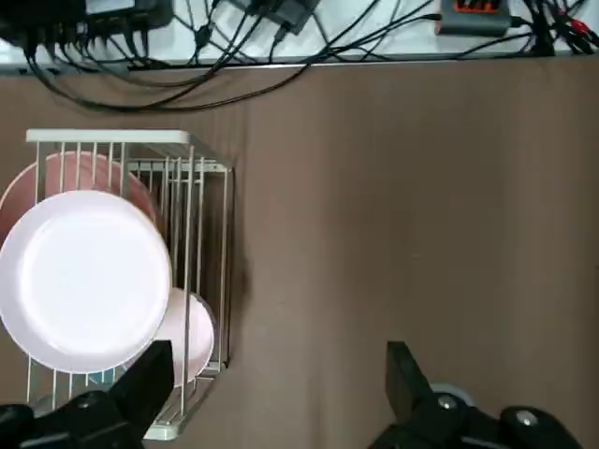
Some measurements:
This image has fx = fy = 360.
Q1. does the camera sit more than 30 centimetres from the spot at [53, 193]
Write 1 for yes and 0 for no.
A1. 1

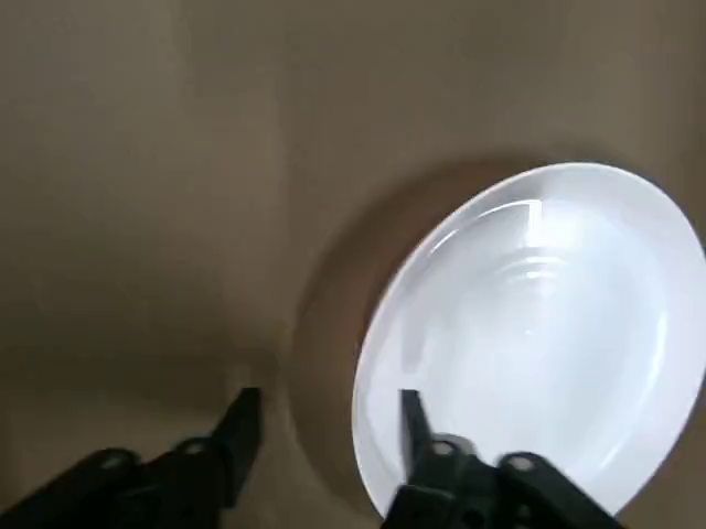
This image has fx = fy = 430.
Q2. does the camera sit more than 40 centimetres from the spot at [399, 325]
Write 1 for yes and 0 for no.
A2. 0

